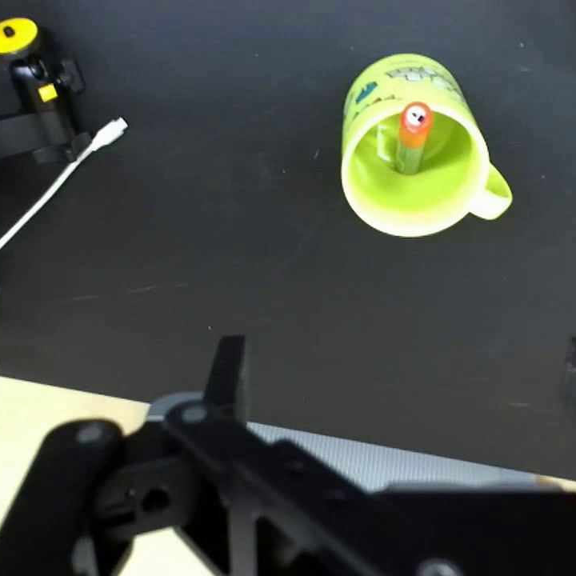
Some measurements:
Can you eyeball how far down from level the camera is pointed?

roughly 52 deg

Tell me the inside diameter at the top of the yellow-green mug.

roughly 8.0 cm

